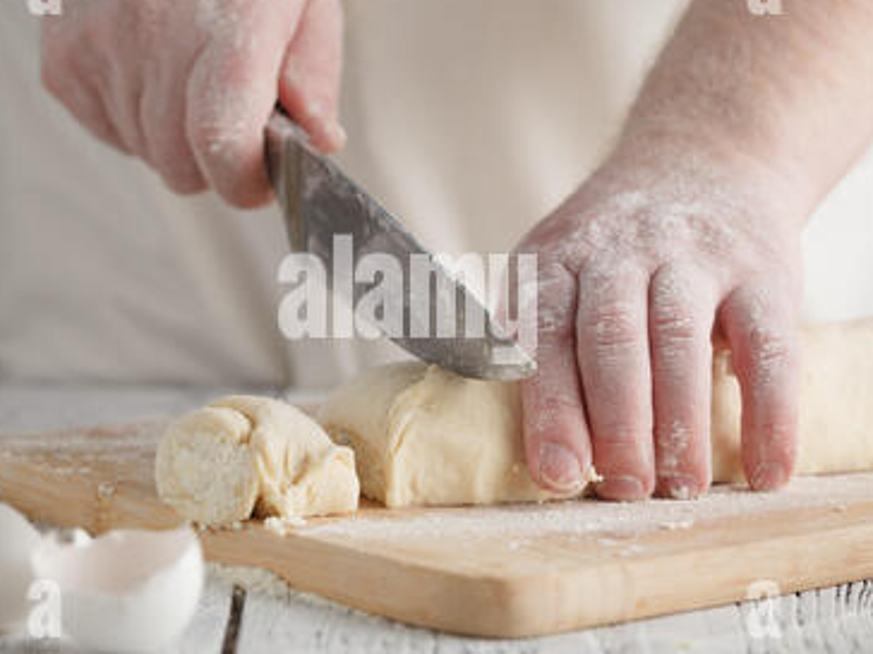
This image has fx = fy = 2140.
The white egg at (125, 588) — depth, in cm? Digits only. 70.5
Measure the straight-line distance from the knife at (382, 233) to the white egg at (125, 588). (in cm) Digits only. 20.4
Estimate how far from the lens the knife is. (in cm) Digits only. 84.4
